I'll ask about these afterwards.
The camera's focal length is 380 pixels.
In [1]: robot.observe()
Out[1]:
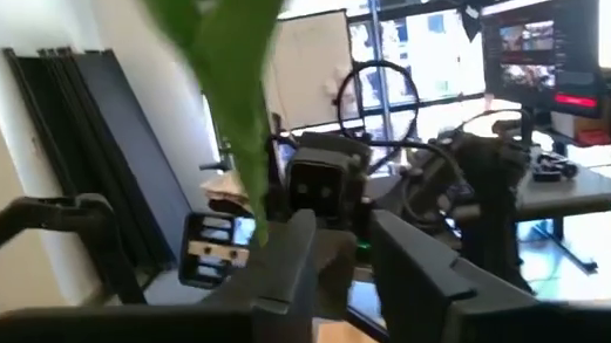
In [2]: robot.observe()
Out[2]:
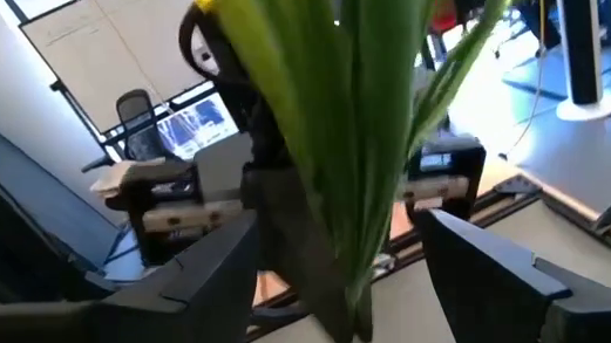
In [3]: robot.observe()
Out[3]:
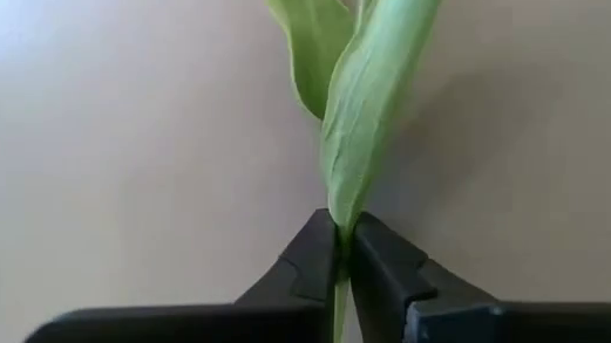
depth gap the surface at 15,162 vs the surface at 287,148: 0.05 m
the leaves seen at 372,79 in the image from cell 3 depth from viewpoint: 0.09 m
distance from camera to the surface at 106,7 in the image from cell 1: 3.22 m
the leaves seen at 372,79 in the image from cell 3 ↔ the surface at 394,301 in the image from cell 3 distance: 0.05 m
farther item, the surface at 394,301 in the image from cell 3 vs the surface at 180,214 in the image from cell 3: The surface at 180,214 in the image from cell 3
